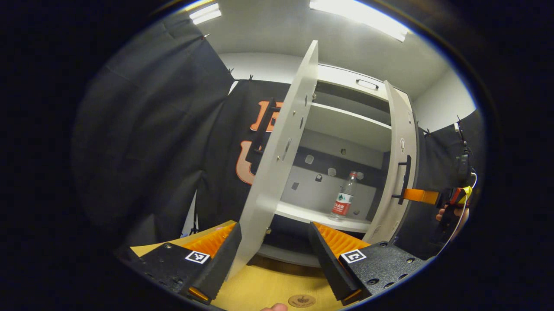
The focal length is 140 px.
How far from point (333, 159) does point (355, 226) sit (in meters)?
0.40

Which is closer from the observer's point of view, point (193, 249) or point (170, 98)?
point (193, 249)

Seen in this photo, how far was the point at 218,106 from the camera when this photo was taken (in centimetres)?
96.4

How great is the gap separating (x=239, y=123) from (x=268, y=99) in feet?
1.11

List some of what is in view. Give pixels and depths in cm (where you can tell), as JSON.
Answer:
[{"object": "cabinet", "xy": [346, 125], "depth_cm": 54.3}, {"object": "wooden table", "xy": [264, 287]}, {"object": "bottle", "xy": [343, 199], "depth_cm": 45.6}]

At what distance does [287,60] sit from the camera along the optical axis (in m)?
1.30

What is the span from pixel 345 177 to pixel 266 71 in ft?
4.64

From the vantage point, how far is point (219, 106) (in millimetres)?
969

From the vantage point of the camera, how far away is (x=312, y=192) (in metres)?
0.67

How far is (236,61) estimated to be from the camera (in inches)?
52.37

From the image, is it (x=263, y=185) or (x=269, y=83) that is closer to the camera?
(x=263, y=185)

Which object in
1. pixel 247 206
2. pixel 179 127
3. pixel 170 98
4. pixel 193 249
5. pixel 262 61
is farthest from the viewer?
pixel 262 61

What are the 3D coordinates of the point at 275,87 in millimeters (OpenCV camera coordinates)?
(-2, -716, 1101)

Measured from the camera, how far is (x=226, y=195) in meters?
0.93

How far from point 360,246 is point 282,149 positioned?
0.21 metres

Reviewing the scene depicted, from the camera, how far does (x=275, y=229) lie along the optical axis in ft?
2.11

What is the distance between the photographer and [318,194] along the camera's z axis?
26.08 inches

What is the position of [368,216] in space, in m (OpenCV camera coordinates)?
(0.495, 0.357, 0.554)
